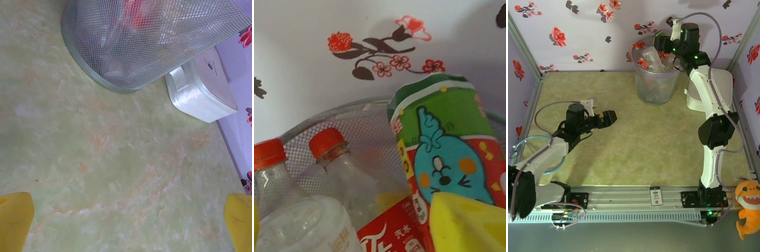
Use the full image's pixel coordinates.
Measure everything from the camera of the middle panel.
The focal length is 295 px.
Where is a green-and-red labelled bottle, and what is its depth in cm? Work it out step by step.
Location: (449, 138)
Edges: (408, 185), (498, 143)
Apparent size = sqrt((498 - 408)**2 + (185 - 143)**2) = 99 px
True size ~ 5.9 cm
Distance = focal length * true size / apparent size = 295 * 5.9 / 99 = 17.6 cm
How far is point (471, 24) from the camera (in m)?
0.243
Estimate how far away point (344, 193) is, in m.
0.228
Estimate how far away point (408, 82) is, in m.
0.310
